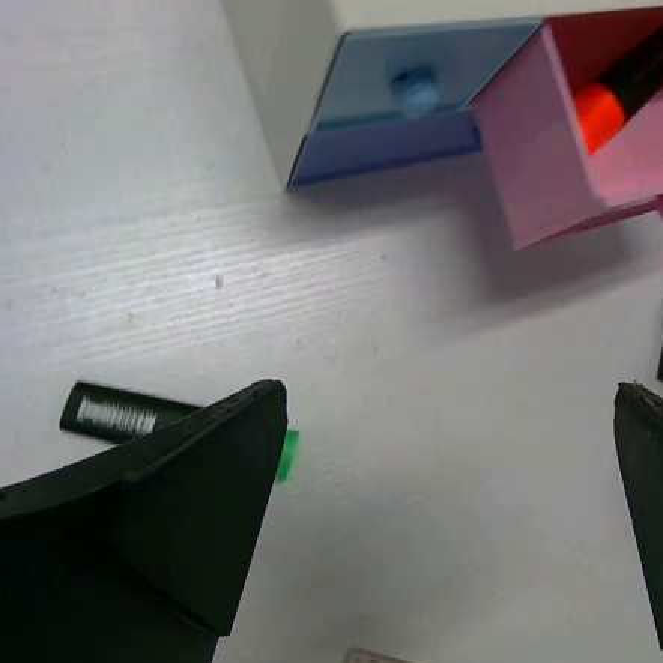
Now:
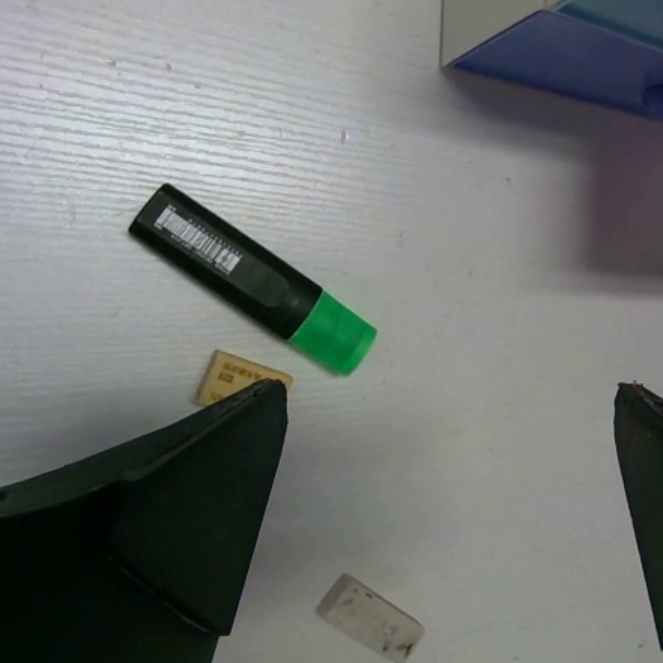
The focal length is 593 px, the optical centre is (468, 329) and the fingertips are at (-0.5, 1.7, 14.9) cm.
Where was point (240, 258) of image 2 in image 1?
[155, 418]
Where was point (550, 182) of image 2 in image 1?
[424, 242]
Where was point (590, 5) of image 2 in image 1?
[340, 113]
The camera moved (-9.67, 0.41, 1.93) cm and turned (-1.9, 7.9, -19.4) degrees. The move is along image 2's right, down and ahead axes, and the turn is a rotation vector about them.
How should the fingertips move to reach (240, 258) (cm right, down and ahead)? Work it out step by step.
In image 1: (155, 418)
Lens distortion: small
Corrected for the turn = (155, 418) rotated by (1.9, -7.9, 19.4) degrees = (33, 272)
Parallax in x = 33 − 240 = -207 px
Pixels from centre = 33 − 468 = -435 px
Depth = (focal length × move right − pixels from centre × move ahead) ÷ parallax = (593 × (-9.67) − (-435) × 1.93) ÷ (-207) = (-5734.31 − (-839.55)) ÷ (-207) = -4894.76 ÷ (-207) = 23.6 cm
Right of the camera = (x − centre x) × depth ÷ focal length = (240 − 468) × 23.6 ÷ 593 = -9.1 cm
Down from the camera = (y − centre y) × depth ÷ focal length = (258 − 329) × 23.6 ÷ 593 = -2.8 cm
Offset = (right, down, depth) − fingertips = (-9.1, -2.8, 23.6) − (-0.5, 1.7, 14.9) = (-8.6, -4.5, 8.7) cm
Would closing now pinch that exact spot? no
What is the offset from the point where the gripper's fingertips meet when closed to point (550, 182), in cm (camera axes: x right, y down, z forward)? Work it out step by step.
In image 1: (424, 242)
Lens distortion: small
Corrected for the turn = (424, 242) rotated by (1.9, -7.9, 19.4) degrees = (377, 197)
Parallax in x = 377 − 550 = -173 px
Pixels from centre = 377 − 468 = -91 px
Depth = (focal length × move right − pixels from centre × move ahead) ÷ parallax = (593 × (-9.67) − (-91) × 1.93) ÷ (-173) = (-5734.31 − (-175.63)) ÷ (-173) = -5558.68 ÷ (-173) = 32.1 cm
Right of the camera = (x − centre x) × depth ÷ focal length = (550 − 468) × 32.1 ÷ 593 = 4.4 cm
Down from the camera = (y − centre y) × depth ÷ focal length = (182 − 329) × 32.1 ÷ 593 = -8.0 cm
Offset = (right, down, depth) − fingertips = (4.4, -8.0, 32.1) − (-0.5, 1.7, 14.9) = (4.9, -9.7, 17.2) cm
Would closing now pinch that exact spot? no
